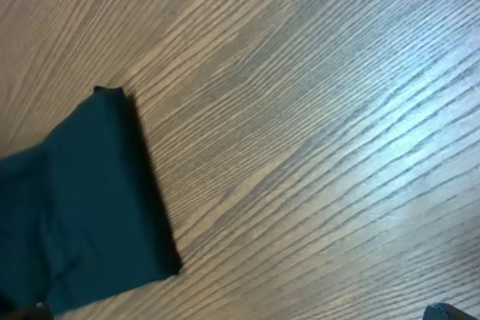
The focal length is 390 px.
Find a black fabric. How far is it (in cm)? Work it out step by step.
Position in the image: (44, 228)
Edge pixels: (7, 158), (59, 313)
Size in pixels = √((59 - 7)² + (313 - 158)²) = 163 px
Actual size ≈ 19.7 cm
Depth = focal length · actual size / size in pixels = 390 · 19.7 / 163 = 47.1 cm
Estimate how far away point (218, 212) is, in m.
0.354
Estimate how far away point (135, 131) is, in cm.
40.3
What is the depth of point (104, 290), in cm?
42.3
